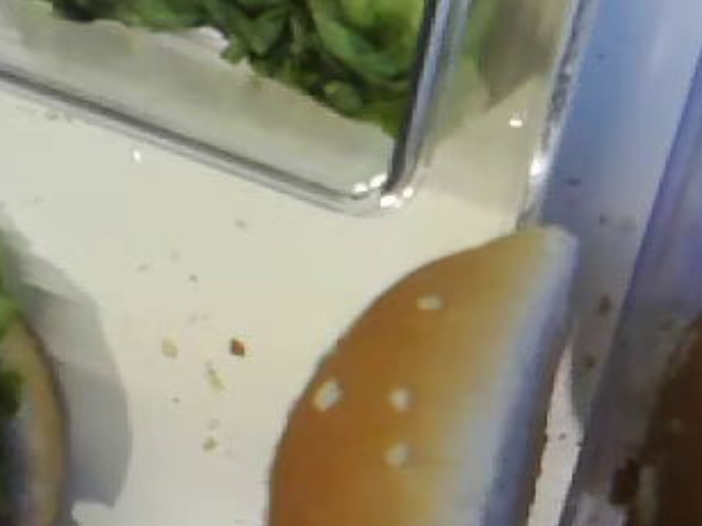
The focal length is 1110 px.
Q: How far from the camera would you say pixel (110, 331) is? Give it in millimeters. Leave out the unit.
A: 246
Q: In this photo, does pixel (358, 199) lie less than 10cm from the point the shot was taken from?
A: nope
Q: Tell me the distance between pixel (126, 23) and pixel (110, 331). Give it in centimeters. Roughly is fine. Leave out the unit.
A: 7
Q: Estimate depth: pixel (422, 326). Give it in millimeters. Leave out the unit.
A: 99
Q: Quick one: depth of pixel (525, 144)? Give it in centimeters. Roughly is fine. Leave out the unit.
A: 20
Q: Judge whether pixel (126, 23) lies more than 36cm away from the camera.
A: nope
